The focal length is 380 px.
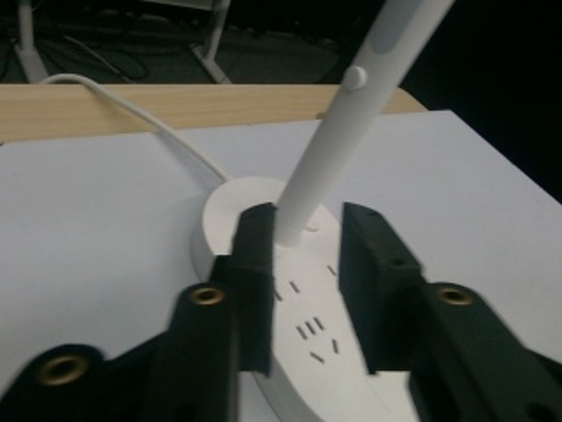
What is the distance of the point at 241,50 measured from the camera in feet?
6.897

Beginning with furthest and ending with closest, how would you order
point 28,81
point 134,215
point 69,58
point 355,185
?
1. point 69,58
2. point 28,81
3. point 355,185
4. point 134,215

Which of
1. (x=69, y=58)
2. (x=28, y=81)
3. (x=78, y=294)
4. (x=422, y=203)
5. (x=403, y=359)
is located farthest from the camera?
(x=69, y=58)

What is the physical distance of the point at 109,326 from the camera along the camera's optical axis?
0.640ft

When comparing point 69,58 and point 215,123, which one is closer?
point 215,123

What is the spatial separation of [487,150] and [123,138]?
0.491 m

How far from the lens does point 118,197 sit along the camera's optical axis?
25.1 cm

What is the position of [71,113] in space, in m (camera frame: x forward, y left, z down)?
(0.319, 0.178, -0.083)

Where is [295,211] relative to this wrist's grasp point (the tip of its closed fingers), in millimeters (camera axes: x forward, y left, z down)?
(103, -1, -7)

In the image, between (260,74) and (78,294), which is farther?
(260,74)

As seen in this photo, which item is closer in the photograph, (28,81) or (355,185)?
(355,185)

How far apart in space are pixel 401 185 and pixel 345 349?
23.7cm

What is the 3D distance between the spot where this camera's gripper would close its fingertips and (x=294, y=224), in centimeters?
10.9

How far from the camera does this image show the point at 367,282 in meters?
0.084

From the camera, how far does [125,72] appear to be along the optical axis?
1619 mm

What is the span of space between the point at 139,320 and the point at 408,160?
1.128ft

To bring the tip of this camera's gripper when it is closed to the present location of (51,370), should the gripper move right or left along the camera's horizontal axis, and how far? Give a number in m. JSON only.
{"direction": "left", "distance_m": 0.043}

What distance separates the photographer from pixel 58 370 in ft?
0.189

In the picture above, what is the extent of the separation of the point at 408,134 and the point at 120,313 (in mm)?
406

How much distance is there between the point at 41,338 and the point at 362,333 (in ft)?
0.545

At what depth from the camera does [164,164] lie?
28.7 cm

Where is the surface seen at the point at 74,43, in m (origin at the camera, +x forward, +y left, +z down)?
(1.621, 0.892, -0.725)

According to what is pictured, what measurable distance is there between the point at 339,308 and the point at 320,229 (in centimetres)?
5.8

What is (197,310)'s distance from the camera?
0.066 m

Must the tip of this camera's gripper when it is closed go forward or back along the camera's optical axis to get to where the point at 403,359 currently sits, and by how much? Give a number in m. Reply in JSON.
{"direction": "back", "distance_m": 0.033}

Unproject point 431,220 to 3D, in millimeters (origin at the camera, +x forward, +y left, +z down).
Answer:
(376, -147, 10)

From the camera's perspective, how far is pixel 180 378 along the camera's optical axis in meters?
0.052
